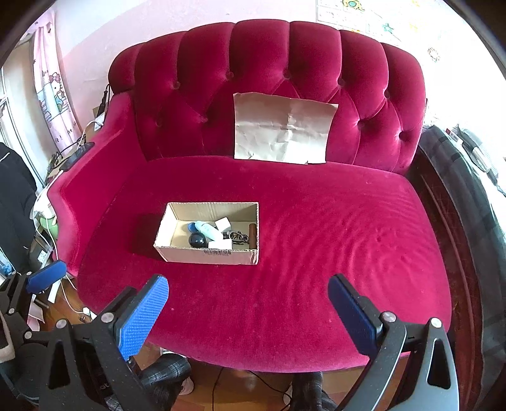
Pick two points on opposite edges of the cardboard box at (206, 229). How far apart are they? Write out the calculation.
Real size ≈ 13.5 cm
Opposite edges: (206, 202), (206, 263)
Apparent size = 263 - 202 = 61 px
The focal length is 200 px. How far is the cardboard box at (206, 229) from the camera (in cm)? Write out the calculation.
Distance from the camera = focal length · real size / apparent size = 200 · 13.5 / 61 = 44.3 cm
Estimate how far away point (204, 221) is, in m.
0.474
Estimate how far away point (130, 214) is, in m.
0.497
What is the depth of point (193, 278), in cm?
39.1
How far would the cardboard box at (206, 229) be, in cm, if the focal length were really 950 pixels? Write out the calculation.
Distance from the camera = focal length · real size / apparent size = 950 · 13.5 / 61 = 210.2 cm
